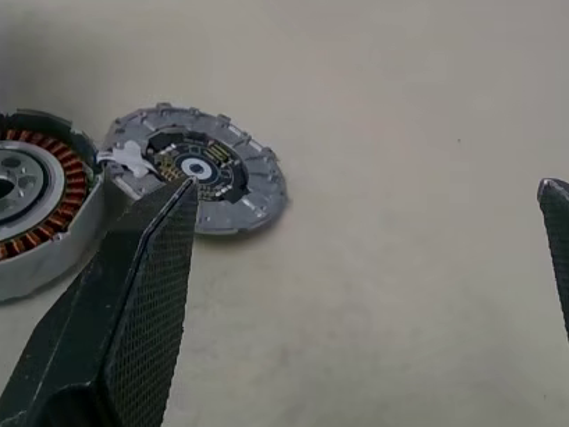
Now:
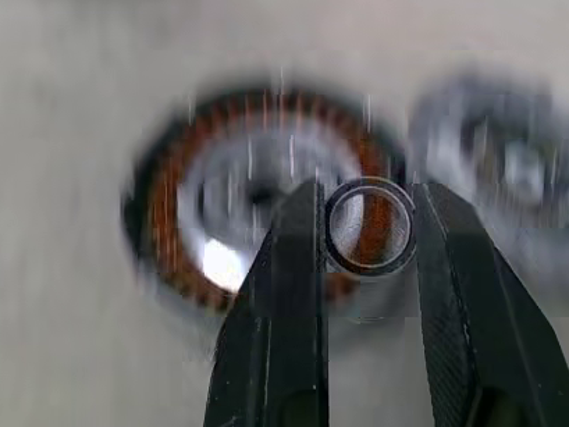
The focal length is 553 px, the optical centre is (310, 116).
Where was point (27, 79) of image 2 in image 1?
out of view
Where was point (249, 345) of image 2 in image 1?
on the gripper
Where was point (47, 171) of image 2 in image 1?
out of view
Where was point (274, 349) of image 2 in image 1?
on the gripper
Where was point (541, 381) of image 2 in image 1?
on the gripper
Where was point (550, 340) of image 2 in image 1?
on the gripper
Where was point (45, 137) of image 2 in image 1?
out of view
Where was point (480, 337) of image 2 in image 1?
on the gripper
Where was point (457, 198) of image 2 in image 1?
on the gripper
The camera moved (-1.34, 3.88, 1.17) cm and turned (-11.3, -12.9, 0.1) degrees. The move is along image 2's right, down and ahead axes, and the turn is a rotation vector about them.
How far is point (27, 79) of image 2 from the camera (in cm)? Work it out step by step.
In image 1: out of view, so can't triangulate
Depth ≈ 22.3 cm
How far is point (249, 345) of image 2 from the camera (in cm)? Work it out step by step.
In image 1: it moves with the camera, so can't triangulate
Depth ≈ 6.6 cm
